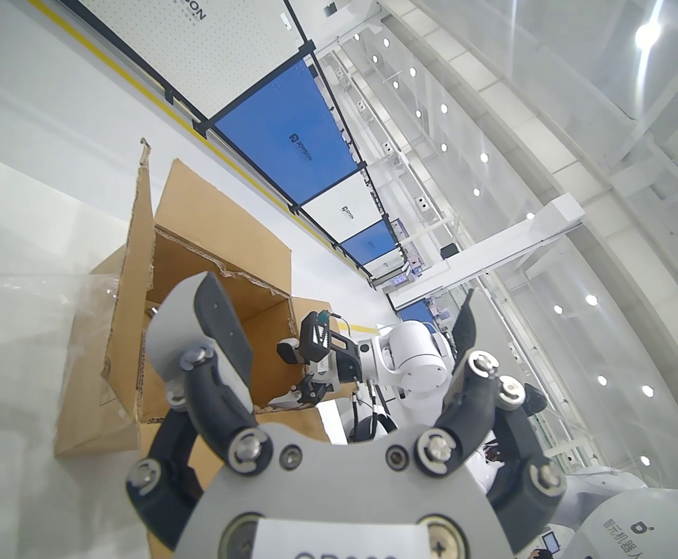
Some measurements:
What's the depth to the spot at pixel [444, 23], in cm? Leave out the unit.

720

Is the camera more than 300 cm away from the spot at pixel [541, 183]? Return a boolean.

true

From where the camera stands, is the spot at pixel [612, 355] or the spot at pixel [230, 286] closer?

spot at pixel [230, 286]

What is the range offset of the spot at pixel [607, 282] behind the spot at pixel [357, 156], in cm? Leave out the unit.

307

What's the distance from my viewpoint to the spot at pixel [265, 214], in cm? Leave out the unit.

261

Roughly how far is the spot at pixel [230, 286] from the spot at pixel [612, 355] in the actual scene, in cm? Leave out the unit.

972

